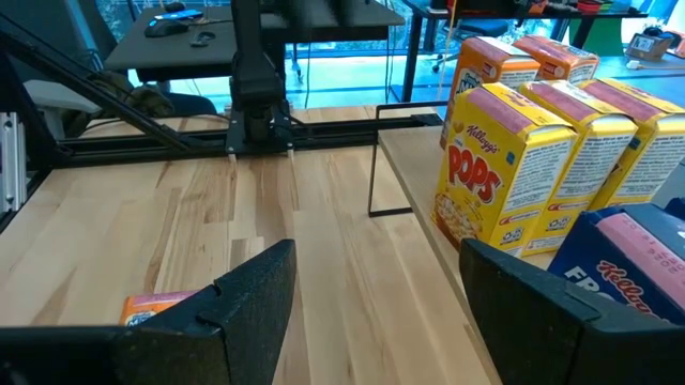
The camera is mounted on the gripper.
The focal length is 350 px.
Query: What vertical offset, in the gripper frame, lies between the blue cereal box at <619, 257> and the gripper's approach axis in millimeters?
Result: down: 15 mm
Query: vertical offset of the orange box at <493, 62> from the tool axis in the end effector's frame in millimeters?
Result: up: 56 mm
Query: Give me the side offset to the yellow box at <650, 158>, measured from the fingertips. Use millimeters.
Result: right: 189 mm
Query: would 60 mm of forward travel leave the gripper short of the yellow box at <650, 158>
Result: yes
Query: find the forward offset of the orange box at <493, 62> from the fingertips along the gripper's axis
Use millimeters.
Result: 236 mm
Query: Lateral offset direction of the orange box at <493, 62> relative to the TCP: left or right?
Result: right
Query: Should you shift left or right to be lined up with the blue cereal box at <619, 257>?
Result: right
